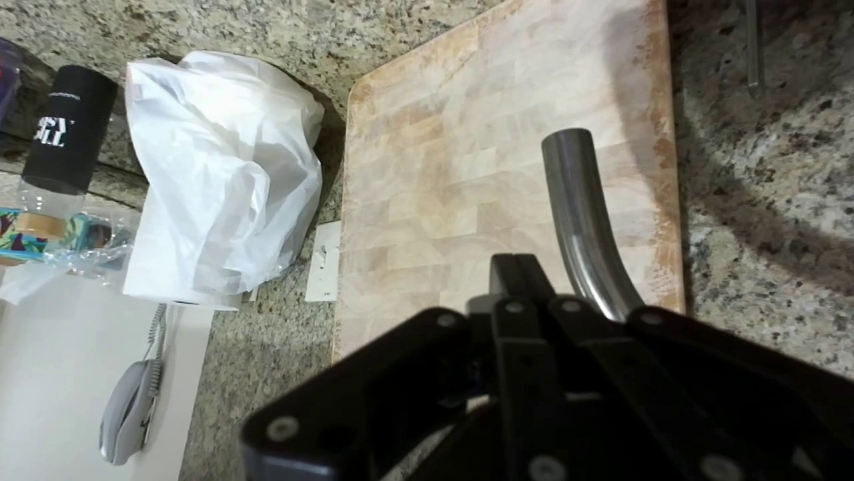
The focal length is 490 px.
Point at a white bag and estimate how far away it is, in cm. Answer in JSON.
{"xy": [223, 117], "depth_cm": 58.3}
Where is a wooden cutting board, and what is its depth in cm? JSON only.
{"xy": [552, 65], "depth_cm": 40.4}
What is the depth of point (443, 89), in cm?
49.4
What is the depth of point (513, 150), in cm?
41.9
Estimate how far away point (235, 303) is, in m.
0.763
